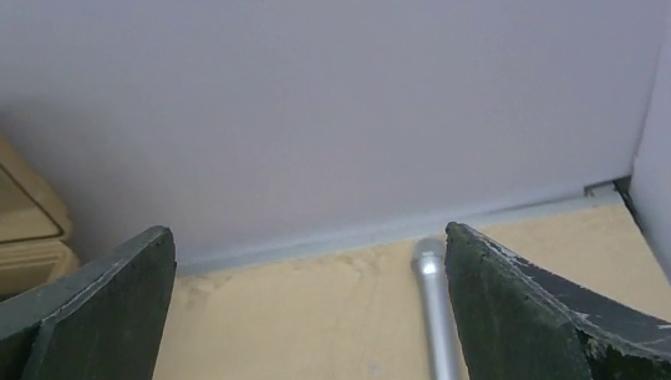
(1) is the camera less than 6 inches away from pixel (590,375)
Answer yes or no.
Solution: Yes
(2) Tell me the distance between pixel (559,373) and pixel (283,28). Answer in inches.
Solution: ~19.7 inches
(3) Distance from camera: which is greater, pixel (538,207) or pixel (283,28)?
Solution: Pixel (538,207)
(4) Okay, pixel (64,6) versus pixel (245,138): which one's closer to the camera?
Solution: Pixel (64,6)
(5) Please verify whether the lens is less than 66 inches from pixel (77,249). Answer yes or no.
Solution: Yes
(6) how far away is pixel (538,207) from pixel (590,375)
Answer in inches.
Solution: ~27.6 inches
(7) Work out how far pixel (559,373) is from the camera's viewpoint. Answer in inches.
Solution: ~3.3 inches
